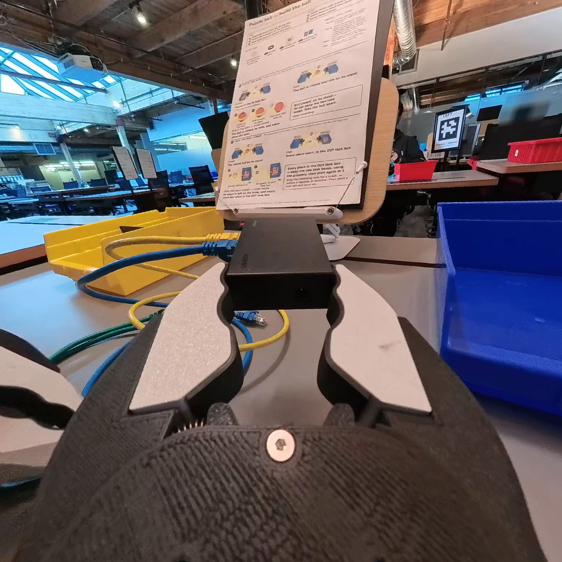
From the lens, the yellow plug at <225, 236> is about 165 millimeters away.
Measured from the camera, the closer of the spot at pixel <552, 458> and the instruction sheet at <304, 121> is the spot at pixel <552, 458>.
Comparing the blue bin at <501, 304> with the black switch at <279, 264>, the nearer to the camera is the black switch.
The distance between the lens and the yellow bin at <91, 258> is 502 millimeters.
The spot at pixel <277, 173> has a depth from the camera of 442 millimeters.
